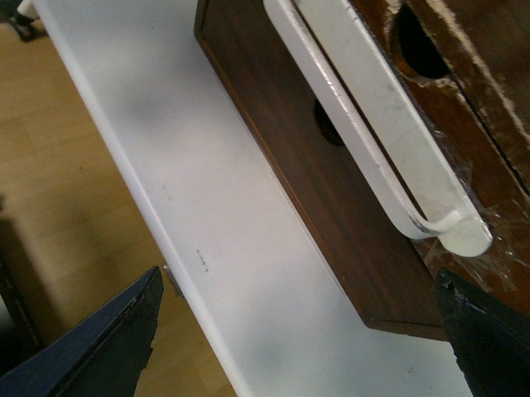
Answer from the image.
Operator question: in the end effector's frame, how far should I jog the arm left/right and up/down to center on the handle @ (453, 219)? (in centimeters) The gripper should go 9.0 cm right and 2.4 cm down.
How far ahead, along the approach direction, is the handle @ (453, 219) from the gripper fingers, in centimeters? It's 6.8 cm.
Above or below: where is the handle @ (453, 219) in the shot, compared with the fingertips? In the shot, the handle @ (453, 219) is above the fingertips.
